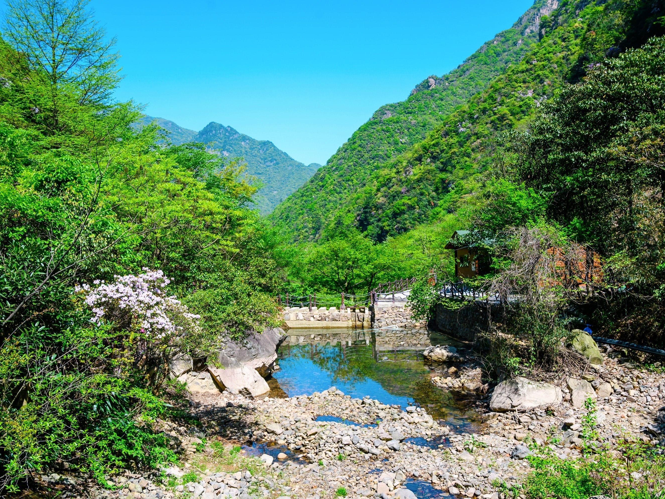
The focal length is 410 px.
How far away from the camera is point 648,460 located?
708cm

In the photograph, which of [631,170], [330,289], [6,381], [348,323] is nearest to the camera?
[6,381]

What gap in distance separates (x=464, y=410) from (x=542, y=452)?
15.3ft

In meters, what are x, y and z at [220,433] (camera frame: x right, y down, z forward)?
(-2.70, 4.44, 9.88)

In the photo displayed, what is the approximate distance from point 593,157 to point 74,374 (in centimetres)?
1653

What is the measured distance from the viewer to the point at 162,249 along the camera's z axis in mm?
10276

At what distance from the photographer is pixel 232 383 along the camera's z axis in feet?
41.6

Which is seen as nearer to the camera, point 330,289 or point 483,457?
point 483,457

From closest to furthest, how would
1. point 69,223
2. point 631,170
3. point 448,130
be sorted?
1. point 69,223
2. point 631,170
3. point 448,130

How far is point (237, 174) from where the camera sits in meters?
26.4

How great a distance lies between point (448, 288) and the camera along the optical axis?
22.8m

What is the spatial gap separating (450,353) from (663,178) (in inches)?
373

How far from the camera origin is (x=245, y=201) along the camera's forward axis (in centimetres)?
2604

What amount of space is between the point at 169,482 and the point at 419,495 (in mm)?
4265

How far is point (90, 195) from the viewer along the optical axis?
689 centimetres

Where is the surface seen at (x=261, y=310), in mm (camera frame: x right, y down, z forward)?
(-1817, 1561, 10498)

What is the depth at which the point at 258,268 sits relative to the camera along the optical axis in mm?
17387

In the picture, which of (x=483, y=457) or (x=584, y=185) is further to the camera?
(x=584, y=185)

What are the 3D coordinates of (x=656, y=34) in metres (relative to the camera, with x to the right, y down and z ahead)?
(19.76, -13.13, 24.99)

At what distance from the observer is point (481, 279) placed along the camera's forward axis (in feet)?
46.3

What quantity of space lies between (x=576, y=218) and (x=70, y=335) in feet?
51.0

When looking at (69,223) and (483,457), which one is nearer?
(69,223)

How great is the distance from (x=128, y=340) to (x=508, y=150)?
21263 millimetres
